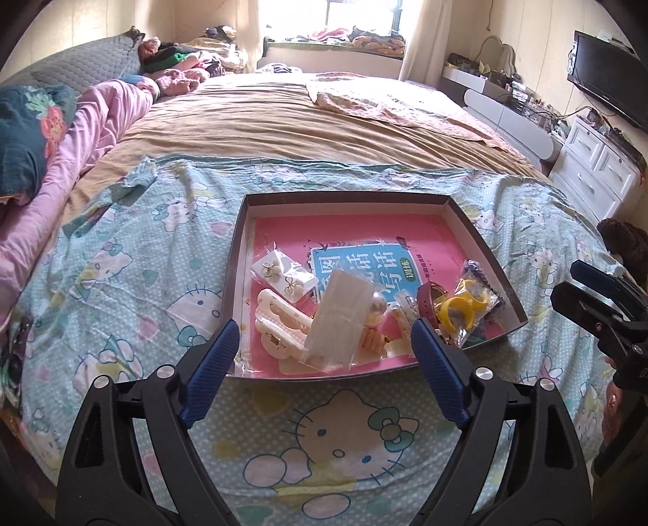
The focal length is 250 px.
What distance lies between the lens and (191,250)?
0.901ft

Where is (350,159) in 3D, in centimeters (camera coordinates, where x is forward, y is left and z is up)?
(46.7, -5.4, 19.6)

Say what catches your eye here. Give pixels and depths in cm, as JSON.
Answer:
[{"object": "watch strap", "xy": [425, 301], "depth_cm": 20.6}, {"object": "shallow box", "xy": [465, 230], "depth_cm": 31.3}, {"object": "cartoon-cat bedsheet", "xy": [133, 259], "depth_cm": 26.4}]

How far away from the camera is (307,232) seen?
0.312 meters

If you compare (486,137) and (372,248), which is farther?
(486,137)

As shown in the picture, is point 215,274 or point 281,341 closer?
point 281,341

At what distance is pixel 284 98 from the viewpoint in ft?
2.538

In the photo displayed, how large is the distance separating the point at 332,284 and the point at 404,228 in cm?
18.5

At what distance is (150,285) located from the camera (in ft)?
0.793

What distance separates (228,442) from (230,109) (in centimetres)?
86.3

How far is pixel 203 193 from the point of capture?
355 mm

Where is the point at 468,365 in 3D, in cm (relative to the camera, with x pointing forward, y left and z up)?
(7.5, -5.4, -4.0)

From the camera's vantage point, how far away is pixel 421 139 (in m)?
0.583

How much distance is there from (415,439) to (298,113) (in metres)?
0.776

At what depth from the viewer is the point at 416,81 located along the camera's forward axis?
2059mm

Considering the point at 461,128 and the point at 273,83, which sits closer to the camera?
the point at 461,128

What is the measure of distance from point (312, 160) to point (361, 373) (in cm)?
39.7

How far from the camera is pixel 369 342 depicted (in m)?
0.207
